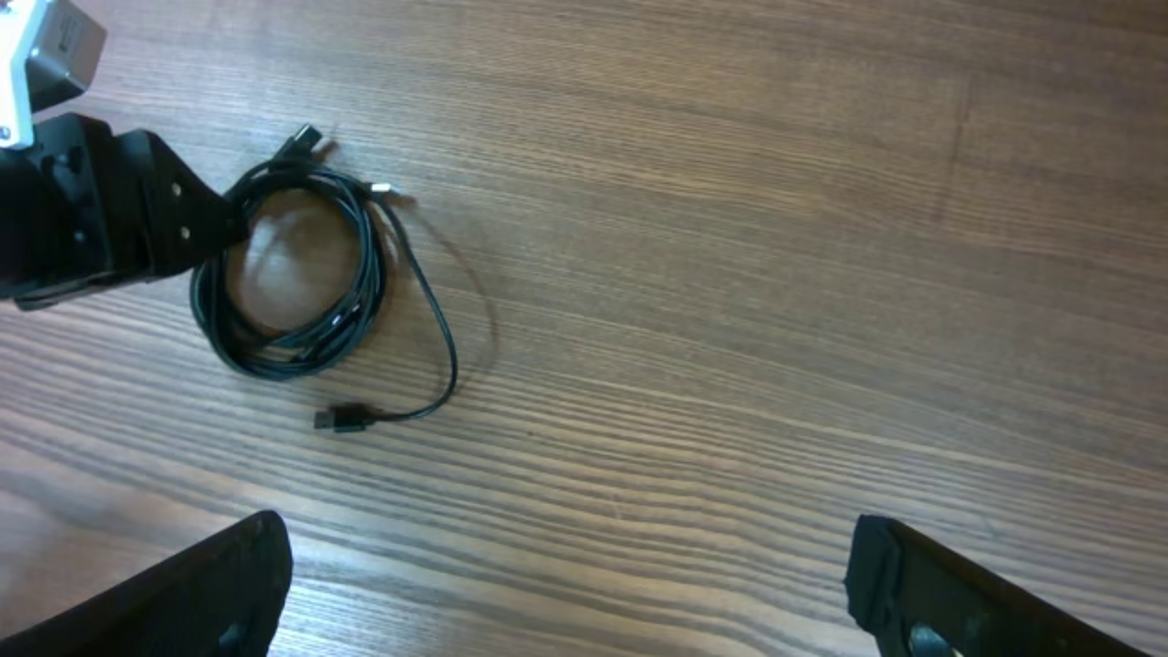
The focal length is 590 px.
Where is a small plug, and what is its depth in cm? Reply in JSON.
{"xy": [347, 418], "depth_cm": 35.5}
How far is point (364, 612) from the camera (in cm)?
34.7
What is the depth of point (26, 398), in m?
0.379
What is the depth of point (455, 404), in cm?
35.5
